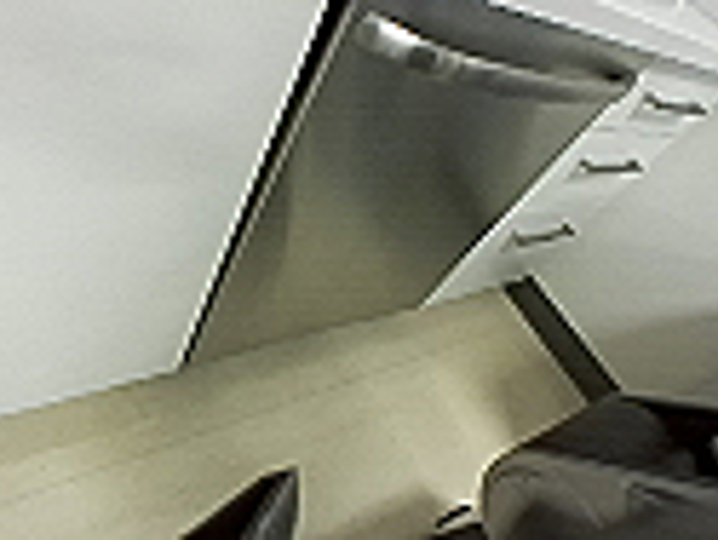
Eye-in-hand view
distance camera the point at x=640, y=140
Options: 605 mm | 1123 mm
1123 mm
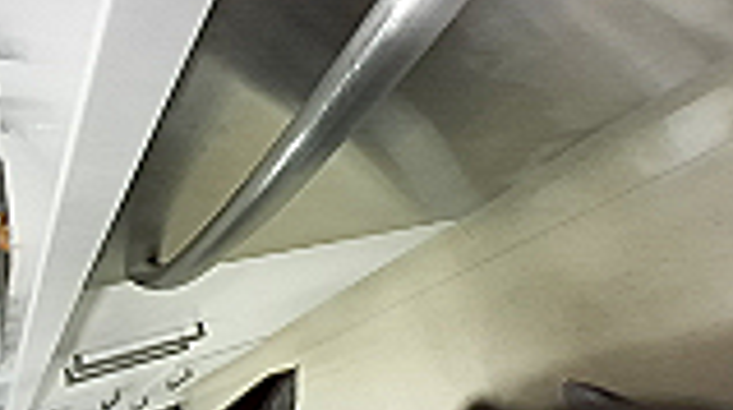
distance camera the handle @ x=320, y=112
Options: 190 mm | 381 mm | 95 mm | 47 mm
190 mm
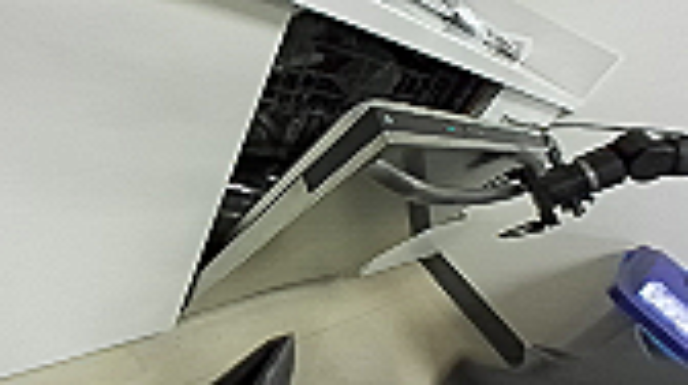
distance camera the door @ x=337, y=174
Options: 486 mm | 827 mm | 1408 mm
486 mm
